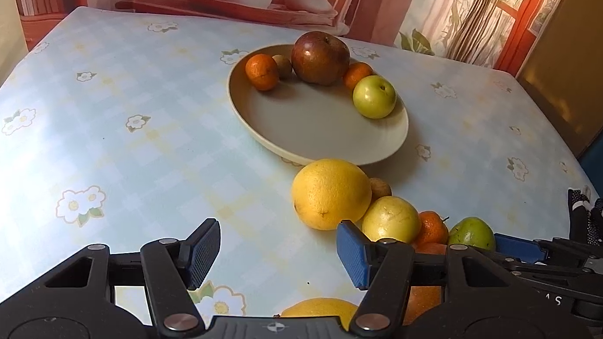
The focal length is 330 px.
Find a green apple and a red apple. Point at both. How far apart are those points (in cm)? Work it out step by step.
Green apple: pixel (374, 94), depth ≈ 33.0 cm
Red apple: pixel (320, 57), depth ≈ 34.1 cm
Offset in the image plane ≈ 6.9 cm
Depth offset = 34.1 − 33.0 = 1.1 cm
Total distance = √(offset in the image plane² + depth offset²) = √(6.9² + 1.1²) = 7.0 cm
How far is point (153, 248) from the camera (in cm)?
9.5
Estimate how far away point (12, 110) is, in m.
0.28
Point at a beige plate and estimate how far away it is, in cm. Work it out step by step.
Pixel: (303, 122)
Edges: (230, 73), (392, 153)
Size in pixels = √((392 − 230)² + (153 − 73)²) = 181 px
Physical size ≈ 18.4 cm
Distance = focal length × physical size ÷ size in pixels = 330 × 18.4 ÷ 181 = 33.5 cm
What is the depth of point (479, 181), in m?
0.32
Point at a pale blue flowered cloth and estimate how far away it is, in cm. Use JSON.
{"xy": [112, 138], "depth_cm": 28.4}
